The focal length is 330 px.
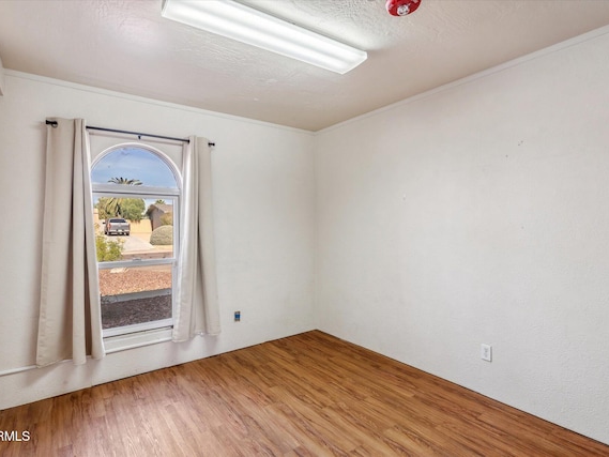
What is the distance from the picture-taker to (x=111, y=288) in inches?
118

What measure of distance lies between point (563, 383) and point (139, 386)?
3.20 m

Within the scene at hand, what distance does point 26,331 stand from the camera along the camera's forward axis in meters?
2.49

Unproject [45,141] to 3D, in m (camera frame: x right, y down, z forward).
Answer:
(-2.07, -0.69, 2.56)

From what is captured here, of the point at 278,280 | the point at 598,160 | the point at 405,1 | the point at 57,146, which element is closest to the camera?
the point at 405,1

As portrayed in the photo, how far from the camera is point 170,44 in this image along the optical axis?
6.95 feet

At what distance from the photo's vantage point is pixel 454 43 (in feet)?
7.20

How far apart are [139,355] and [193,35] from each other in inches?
107

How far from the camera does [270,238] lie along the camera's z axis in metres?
3.90

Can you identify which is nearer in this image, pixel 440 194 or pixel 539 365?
pixel 539 365

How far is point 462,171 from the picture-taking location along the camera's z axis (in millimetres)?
2779

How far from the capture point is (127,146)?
298 centimetres

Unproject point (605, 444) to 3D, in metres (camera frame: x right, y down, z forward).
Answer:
(1.84, 1.32, 2.07)

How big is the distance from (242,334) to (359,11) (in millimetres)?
3179

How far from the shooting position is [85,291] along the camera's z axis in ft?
8.66

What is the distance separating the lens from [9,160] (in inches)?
95.3

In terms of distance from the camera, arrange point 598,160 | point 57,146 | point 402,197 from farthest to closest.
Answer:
point 402,197 → point 57,146 → point 598,160

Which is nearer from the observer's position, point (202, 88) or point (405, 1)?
point (405, 1)

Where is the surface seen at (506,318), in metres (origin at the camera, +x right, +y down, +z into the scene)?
(1.51, 0.67, 2.51)

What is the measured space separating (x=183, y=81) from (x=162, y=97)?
0.48m

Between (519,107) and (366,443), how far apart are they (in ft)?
8.35

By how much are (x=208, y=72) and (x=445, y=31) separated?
1681mm

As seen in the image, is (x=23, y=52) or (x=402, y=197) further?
(x=402, y=197)
